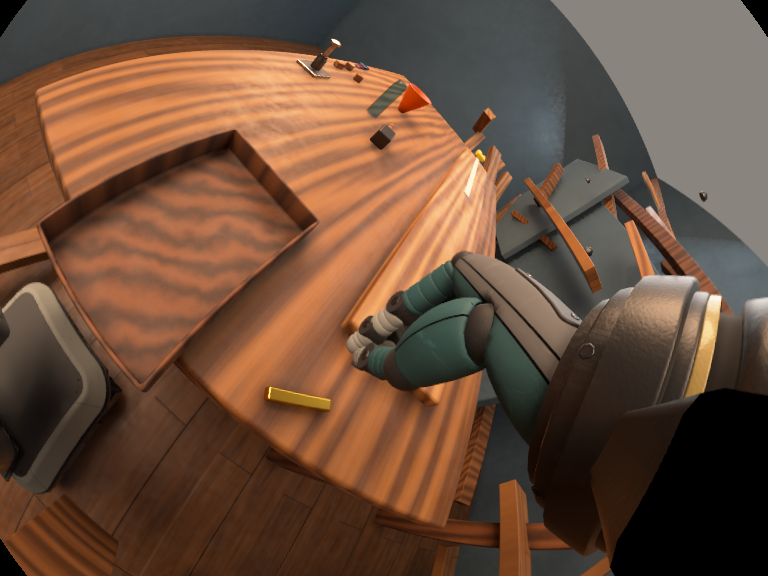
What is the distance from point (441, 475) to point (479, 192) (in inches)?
43.03

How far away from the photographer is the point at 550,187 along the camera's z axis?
6.003ft

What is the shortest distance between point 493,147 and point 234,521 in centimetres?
290.1

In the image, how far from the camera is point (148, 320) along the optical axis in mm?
198

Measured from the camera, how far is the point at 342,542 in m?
0.787

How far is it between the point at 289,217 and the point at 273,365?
0.689ft

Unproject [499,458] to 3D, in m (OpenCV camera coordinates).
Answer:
(0.791, 1.168, 1.530)

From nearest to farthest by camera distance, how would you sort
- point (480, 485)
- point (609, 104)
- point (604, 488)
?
point (604, 488) → point (480, 485) → point (609, 104)

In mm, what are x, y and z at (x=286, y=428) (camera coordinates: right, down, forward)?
(-106, 153, 261)

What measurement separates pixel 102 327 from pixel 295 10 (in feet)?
11.010

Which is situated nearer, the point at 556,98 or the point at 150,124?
the point at 150,124

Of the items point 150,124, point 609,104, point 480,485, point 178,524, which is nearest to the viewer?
point 150,124

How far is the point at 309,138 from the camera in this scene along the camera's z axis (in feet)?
1.604

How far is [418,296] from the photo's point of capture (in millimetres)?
128

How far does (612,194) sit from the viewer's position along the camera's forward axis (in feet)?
4.594

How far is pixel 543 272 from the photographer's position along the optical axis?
1.439m

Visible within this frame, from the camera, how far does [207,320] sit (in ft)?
0.707

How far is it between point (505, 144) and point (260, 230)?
3303 mm

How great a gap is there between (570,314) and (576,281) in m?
1.449

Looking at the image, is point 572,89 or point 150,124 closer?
point 150,124

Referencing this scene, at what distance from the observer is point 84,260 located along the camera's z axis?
158mm

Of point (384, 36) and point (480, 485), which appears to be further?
point (384, 36)

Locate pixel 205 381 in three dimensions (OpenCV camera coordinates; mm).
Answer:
(-177, 93, 223)
